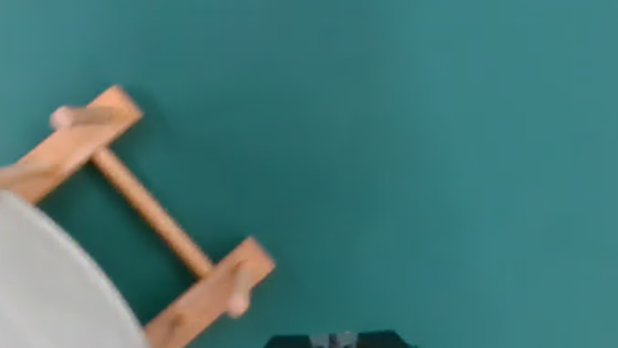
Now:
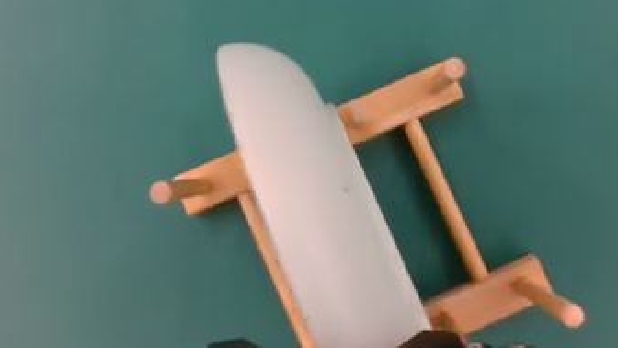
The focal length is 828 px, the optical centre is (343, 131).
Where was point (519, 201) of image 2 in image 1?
[221, 193]
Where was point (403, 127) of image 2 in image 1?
[92, 160]
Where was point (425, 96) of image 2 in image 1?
[100, 127]
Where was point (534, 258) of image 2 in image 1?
[251, 240]
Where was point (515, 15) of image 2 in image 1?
[166, 24]
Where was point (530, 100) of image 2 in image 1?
[203, 99]
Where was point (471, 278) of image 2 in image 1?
[197, 276]
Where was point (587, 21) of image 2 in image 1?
[234, 11]
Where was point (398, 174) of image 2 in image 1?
[104, 200]
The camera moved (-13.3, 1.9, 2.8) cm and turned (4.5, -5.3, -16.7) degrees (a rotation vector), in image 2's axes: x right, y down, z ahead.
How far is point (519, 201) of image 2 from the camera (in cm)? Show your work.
Same point in image 1: (221, 193)
Lens distortion: small
Without the rotation = (221, 193) rotated by (-4.5, 5.3, 16.7) degrees = (275, 230)
Parallax in x = 275 - 519 = -244 px
Pixels from centre = 275 - 343 = -68 px
Depth = (focal length * move right - pixels from centre * move ahead) / parallax = (828 * (-13.3) - (-68) * 2.8) / (-244) = (-11012.4 - (-190.4)) / (-244) = -10822 / (-244) = 44.4 cm
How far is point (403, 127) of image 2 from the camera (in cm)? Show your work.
Same point in image 1: (92, 160)
Lens distortion: small
Without the rotation = (92, 160) rotated by (-4.5, 5.3, 16.7) degrees = (165, 162)
Parallax in x = 165 - 403 = -238 px
Pixels from centre = 165 - 343 = -178 px
Depth = (focal length * move right - pixels from centre * move ahead) / parallax = (828 * (-13.3) - (-178) * 2.8) / (-238) = (-11012.4 - (-498.4)) / (-238) = -10514 / (-238) = 44.2 cm
